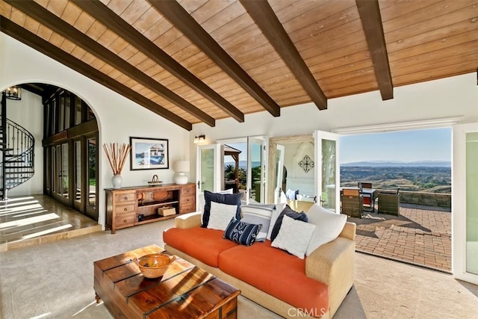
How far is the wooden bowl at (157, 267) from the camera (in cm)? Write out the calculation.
Edge pixels: (136, 264), (176, 257)
Physical size ≈ 34.2 cm
Size in the image = √((176 - 136)² + (264 - 257)²) = 41 px
Focal length ≈ 230 px
Depth = focal length × physical size / size in the image = 230 × 34.2 / 41 = 191.9 cm
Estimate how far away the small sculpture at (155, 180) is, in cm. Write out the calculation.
Edge pixels: (147, 182), (162, 182)
Physical size ≈ 36.7 cm
Size in the image = 162 - 147 = 15 px
Depth = focal length × physical size / size in the image = 230 × 36.7 / 15 = 562.7 cm
